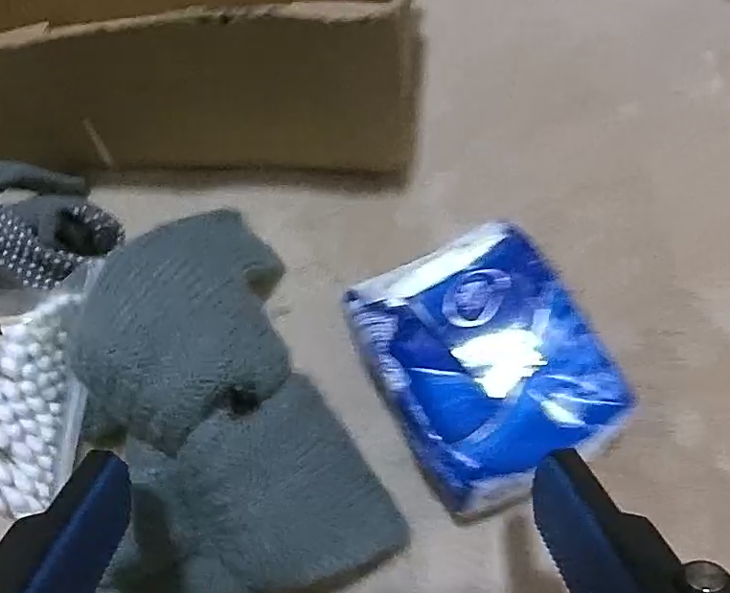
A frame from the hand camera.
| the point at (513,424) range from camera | 0.143 m |
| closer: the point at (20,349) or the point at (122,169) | the point at (20,349) |
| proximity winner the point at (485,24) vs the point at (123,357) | the point at (123,357) |
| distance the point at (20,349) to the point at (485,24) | 0.244 m |
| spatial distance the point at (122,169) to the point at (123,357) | 0.104 m |
